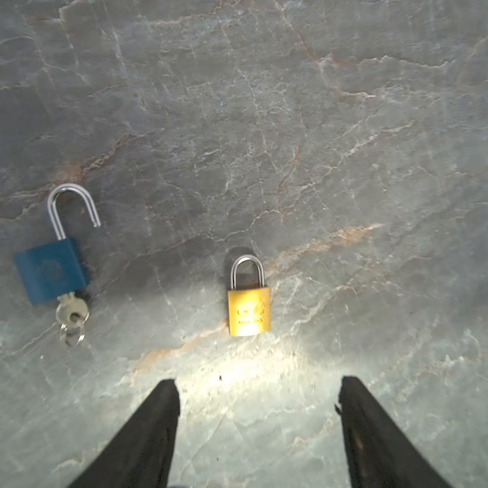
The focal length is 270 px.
| fingertips nearer the small brass padlock at (248, 302) or the blue padlock at (53, 273) | The small brass padlock |
